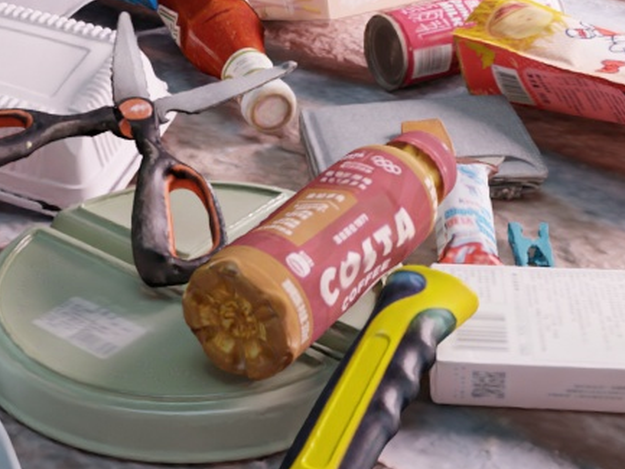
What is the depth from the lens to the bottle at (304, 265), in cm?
62.3
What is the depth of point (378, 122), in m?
0.771
